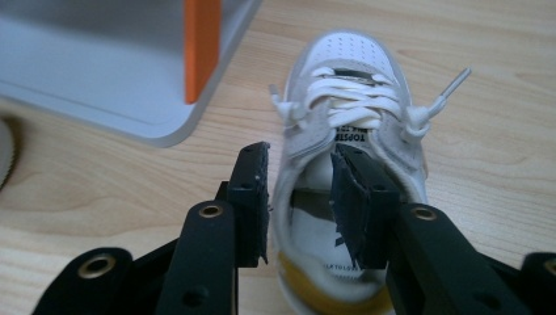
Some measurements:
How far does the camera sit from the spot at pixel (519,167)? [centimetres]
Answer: Estimated at 15.9 cm.
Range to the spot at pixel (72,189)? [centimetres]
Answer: Approximately 17.6 cm.
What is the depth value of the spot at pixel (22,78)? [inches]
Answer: Its depth is about 8.2 in.
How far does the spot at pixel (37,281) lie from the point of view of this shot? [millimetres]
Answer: That's 155 mm.
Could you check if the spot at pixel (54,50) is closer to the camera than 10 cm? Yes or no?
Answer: no
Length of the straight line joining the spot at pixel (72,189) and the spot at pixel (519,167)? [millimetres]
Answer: Close to 265 mm.
